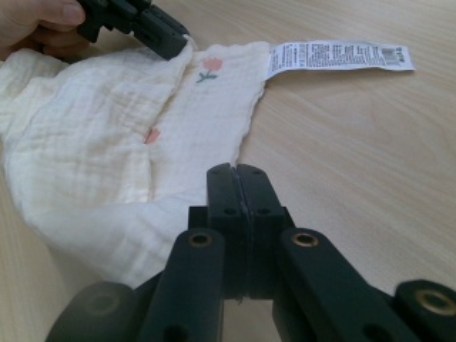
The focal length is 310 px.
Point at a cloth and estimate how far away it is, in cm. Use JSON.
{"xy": [97, 150], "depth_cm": 17.3}
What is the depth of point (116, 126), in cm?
19.6
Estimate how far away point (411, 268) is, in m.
0.126
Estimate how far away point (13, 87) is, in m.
0.246
